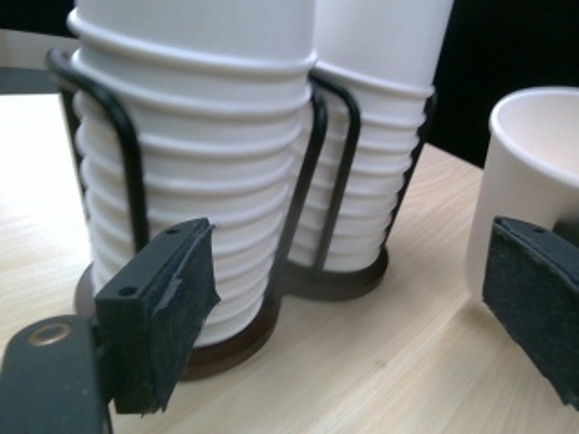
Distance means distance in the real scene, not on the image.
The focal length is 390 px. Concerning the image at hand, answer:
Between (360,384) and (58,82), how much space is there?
0.612 feet

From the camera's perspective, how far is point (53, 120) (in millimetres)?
390

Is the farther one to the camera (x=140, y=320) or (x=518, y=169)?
(x=518, y=169)

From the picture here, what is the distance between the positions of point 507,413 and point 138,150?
0.719ft

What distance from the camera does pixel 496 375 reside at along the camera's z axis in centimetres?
22.1

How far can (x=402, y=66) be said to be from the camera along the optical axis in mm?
191

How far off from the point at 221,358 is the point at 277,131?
11.3 centimetres

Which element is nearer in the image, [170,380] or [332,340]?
[170,380]

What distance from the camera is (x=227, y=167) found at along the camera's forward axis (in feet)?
0.460

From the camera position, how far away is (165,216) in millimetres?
146

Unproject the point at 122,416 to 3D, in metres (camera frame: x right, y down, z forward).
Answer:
(-0.070, 0.084, 0.169)

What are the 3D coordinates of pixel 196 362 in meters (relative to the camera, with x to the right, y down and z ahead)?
(-0.043, 0.068, 0.185)

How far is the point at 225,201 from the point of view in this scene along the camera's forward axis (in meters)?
0.149

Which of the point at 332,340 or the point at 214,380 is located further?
the point at 332,340

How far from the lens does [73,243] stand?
0.252 metres

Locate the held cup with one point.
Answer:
[560,170]

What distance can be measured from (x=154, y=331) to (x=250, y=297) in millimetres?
129

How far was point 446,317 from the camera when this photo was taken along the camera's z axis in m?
0.256
